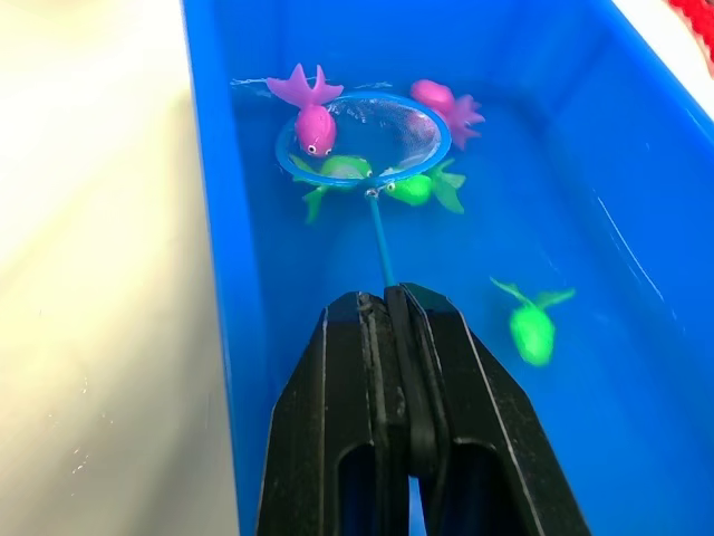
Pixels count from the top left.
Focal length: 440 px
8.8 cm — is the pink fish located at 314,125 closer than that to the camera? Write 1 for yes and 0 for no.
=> 0
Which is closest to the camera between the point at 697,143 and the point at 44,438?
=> point at 44,438
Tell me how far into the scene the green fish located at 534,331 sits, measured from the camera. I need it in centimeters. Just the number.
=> 16.4
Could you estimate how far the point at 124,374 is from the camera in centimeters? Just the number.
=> 16.0
